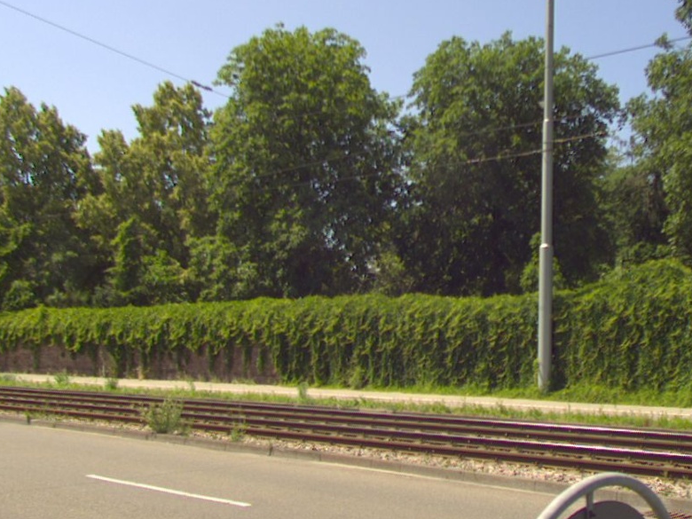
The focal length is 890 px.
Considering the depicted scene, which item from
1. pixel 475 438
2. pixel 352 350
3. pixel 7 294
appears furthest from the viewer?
pixel 7 294

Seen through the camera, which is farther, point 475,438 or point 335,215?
point 335,215

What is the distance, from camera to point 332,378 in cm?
2882

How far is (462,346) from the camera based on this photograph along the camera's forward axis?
82.6 feet

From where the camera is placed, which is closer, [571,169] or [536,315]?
[536,315]

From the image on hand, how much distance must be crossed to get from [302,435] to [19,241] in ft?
115

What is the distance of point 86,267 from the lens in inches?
1888

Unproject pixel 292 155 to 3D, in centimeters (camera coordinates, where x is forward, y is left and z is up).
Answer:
(3547, 208, 393)

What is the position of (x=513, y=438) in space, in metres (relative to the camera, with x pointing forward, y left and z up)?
(15.19, -2.92, -3.05)

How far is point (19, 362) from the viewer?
43097mm

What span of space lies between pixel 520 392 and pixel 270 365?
34.6ft

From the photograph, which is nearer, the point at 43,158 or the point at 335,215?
the point at 335,215

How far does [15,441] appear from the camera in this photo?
14.7 m

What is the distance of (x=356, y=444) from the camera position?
537 inches

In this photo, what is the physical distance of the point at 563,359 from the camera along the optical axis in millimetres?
22903

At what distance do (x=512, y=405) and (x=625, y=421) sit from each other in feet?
17.3

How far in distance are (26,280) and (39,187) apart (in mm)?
6925

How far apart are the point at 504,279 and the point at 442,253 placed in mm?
2968

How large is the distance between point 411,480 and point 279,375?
20.3 metres

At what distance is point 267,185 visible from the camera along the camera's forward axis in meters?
36.8

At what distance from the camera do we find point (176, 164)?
151 feet

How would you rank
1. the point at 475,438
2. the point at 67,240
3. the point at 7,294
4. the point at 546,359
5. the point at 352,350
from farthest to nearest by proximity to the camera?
the point at 67,240
the point at 7,294
the point at 352,350
the point at 546,359
the point at 475,438

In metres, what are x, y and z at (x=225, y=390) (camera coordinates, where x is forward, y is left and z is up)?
(30.17, 4.09, -4.37)
